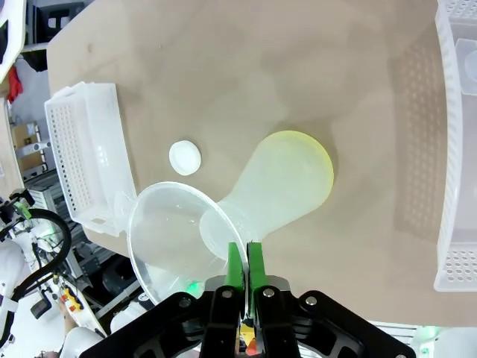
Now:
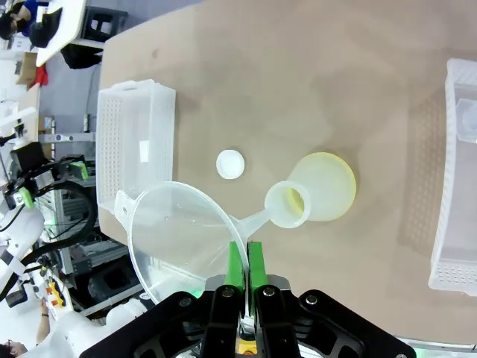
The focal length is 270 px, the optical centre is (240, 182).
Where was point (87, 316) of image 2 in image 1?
[106, 315]
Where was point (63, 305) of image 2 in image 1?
[81, 308]
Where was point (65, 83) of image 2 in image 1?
[38, 86]
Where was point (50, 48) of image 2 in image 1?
[5, 63]
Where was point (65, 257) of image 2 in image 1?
[71, 262]
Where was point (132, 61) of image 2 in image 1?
[72, 60]
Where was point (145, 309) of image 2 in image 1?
[144, 311]
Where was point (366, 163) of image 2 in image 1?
[343, 137]
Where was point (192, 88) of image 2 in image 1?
[130, 77]
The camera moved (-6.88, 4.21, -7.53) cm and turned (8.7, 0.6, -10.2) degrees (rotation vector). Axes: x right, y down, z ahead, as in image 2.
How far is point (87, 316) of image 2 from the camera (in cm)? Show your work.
In image 1: (106, 315)
Lens distortion: too large to triangulate
Depth by eye ≈ 159.2 cm
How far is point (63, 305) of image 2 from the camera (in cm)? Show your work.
In image 1: (81, 308)
Lens distortion: too large to triangulate
Depth by eye ≈ 140.5 cm
